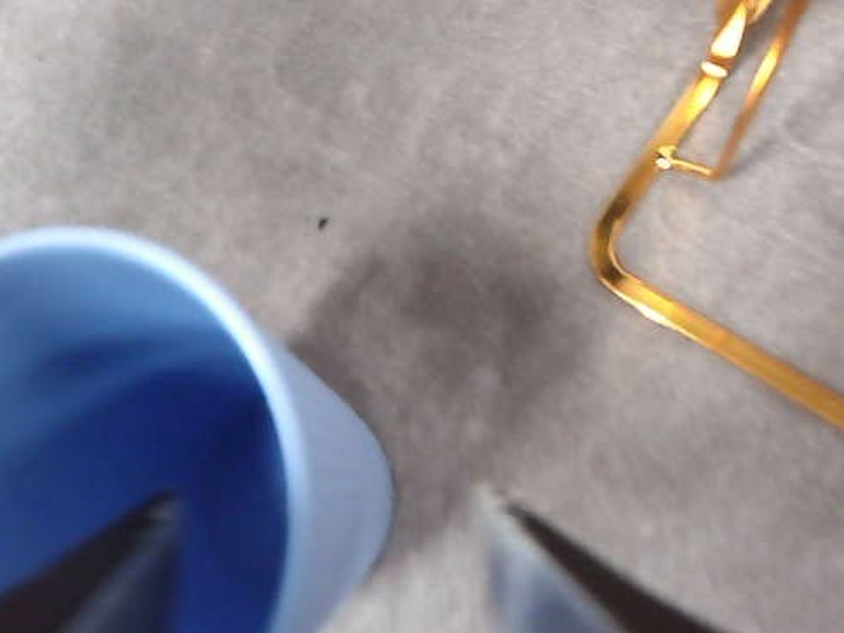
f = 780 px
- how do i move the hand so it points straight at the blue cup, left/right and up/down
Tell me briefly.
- Roughly 2.2 in to the left and 0.5 in up.
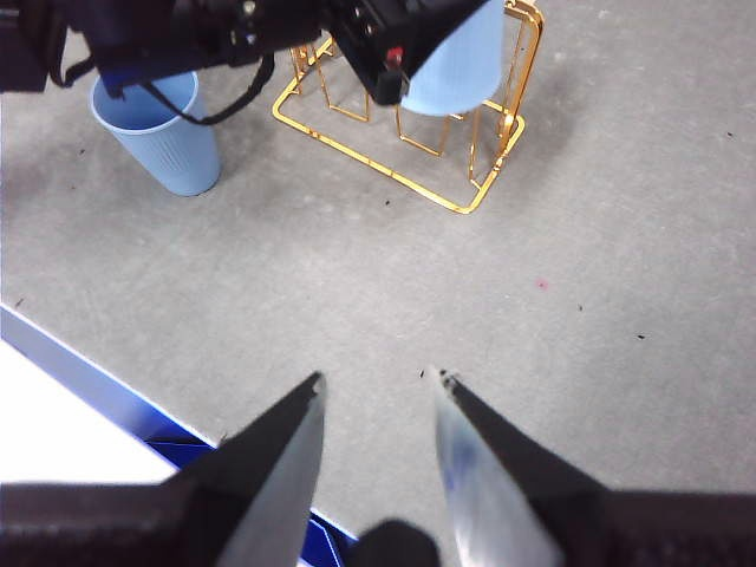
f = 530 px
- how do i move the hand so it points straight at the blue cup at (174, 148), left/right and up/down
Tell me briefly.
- Roughly 6.6 in to the left and 0.7 in up.
